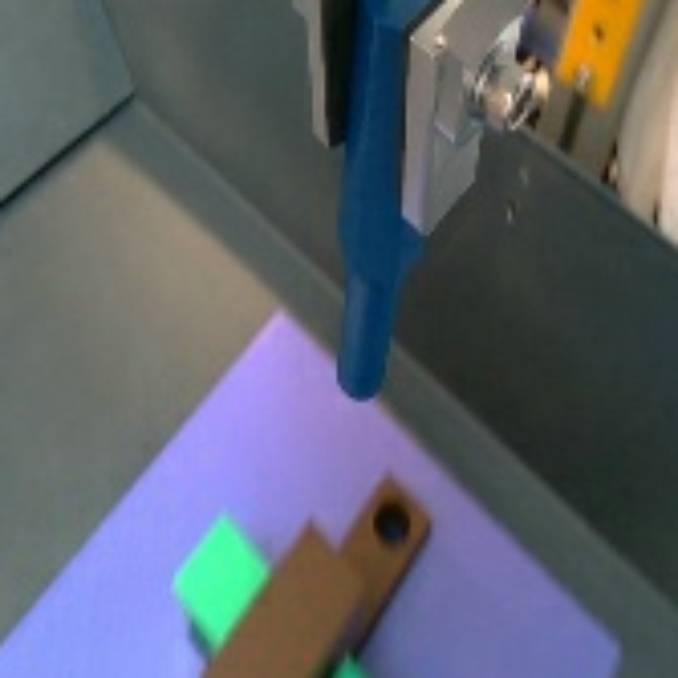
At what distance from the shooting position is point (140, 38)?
495 mm

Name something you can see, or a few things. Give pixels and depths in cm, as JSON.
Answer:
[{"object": "lavender board", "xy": [481, 635], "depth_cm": 31.5}, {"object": "brown bar", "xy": [298, 635], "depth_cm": 23.7}]

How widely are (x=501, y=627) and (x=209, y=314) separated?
0.24m

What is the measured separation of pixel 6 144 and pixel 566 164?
40.2cm

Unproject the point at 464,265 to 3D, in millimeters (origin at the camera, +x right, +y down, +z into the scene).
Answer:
(77, -34, 382)

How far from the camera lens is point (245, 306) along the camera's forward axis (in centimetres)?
45.0

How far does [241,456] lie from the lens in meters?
0.35

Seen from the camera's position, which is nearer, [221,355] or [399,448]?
[399,448]

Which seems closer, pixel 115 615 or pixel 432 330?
pixel 115 615

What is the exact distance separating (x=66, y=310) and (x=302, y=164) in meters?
0.18

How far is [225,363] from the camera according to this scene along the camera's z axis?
0.43 meters

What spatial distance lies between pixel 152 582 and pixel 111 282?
192mm

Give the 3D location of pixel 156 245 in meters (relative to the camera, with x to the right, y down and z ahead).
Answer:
(-0.134, -0.052, 0.468)

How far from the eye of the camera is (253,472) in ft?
1.13

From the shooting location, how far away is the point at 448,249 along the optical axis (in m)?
0.39

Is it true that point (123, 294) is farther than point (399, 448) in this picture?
Yes

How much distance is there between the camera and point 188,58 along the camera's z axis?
468mm

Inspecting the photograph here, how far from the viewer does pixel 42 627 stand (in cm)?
31.1
